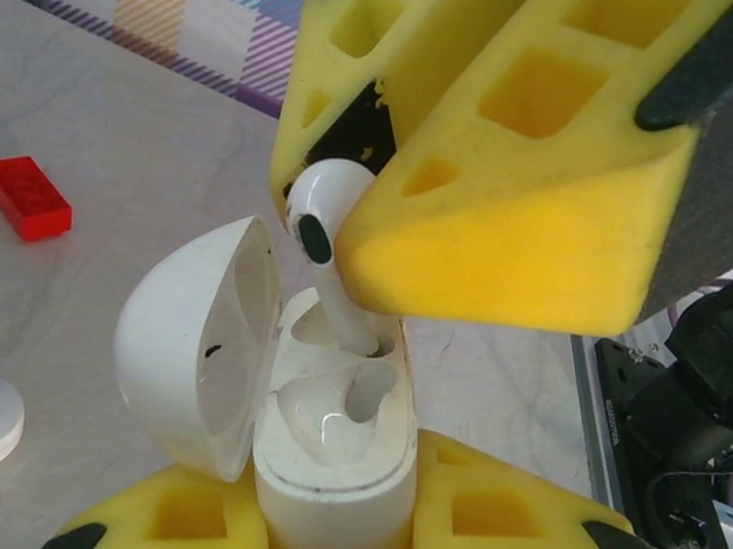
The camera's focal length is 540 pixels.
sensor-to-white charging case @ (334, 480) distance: 58 mm
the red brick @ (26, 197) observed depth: 339 mm
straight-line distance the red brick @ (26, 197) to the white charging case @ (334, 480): 363 mm
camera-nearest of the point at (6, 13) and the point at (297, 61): The point at (297, 61)
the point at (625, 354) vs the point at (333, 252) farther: The point at (625, 354)
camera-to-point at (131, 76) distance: 548 mm
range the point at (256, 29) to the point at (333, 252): 642 mm
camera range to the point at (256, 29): 625 mm
